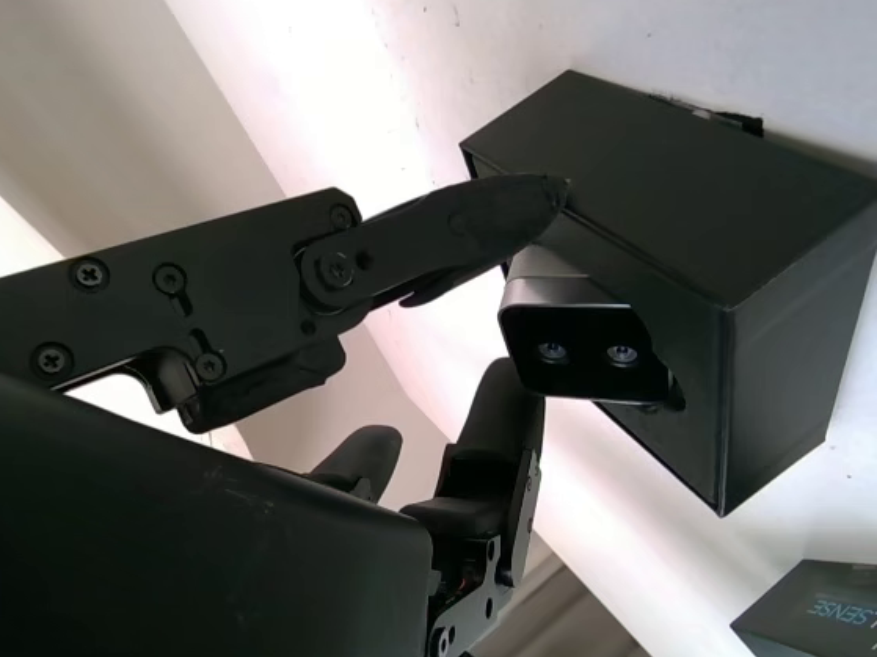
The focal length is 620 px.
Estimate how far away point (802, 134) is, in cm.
11.6
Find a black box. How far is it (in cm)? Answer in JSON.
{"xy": [736, 240], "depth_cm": 10.7}
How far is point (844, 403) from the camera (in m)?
0.155
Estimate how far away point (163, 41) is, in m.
0.736
